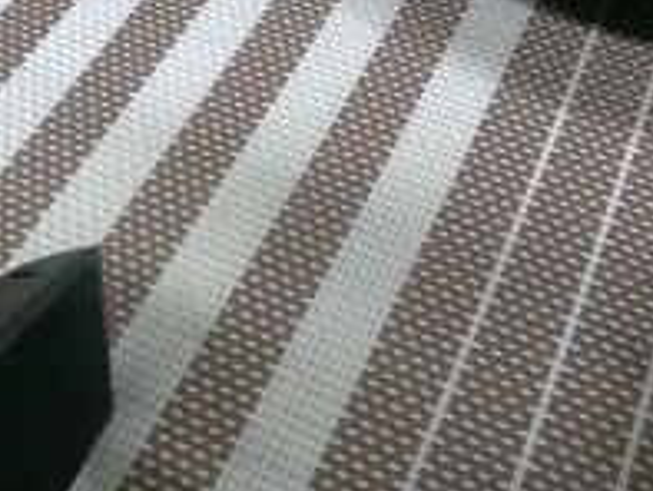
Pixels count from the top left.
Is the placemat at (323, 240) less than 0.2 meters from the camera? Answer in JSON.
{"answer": true}
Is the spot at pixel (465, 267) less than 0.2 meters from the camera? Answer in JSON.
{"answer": true}
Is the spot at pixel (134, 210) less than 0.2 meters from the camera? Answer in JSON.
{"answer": true}
